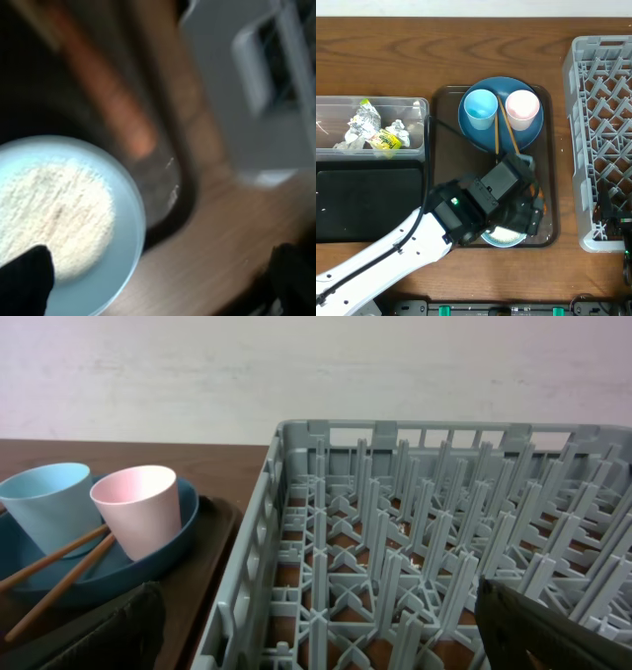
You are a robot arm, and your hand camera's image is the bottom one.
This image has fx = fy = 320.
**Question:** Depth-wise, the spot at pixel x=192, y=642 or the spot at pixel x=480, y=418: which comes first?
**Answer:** the spot at pixel x=192, y=642

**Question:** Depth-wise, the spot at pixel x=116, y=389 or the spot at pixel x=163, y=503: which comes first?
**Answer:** the spot at pixel x=163, y=503

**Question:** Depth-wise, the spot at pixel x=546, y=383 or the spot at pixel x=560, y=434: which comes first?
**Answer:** the spot at pixel x=560, y=434

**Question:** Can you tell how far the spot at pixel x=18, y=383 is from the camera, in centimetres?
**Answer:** 58.1 cm

